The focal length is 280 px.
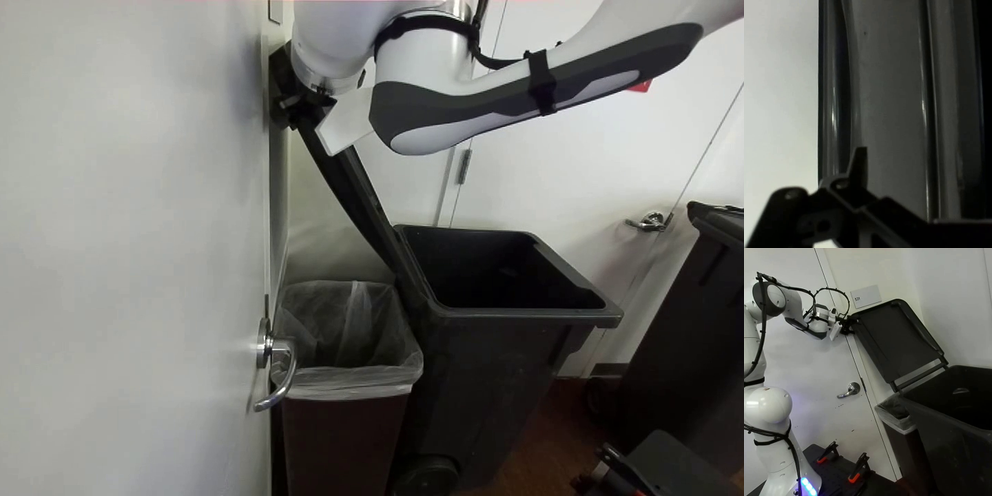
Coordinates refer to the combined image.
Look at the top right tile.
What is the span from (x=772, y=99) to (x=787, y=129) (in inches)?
2.96

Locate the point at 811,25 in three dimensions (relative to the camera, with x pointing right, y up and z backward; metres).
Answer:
(-0.134, 0.238, -0.693)

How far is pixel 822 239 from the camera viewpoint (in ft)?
0.383

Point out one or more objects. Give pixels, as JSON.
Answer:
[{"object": "lid", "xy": [891, 102]}]

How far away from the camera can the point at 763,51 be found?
0.659 meters

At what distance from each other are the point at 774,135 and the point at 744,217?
0.185 meters

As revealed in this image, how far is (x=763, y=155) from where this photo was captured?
0.636 meters

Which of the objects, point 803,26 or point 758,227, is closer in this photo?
point 758,227

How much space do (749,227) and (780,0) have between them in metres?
0.516

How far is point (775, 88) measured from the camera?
657 millimetres

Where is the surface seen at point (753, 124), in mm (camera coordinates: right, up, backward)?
(-251, -1, -638)

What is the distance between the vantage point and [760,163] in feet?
2.078

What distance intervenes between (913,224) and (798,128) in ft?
1.975

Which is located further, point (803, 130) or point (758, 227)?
point (803, 130)

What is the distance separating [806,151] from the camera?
0.658 meters

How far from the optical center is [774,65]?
2.174 feet

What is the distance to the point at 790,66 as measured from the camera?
672mm
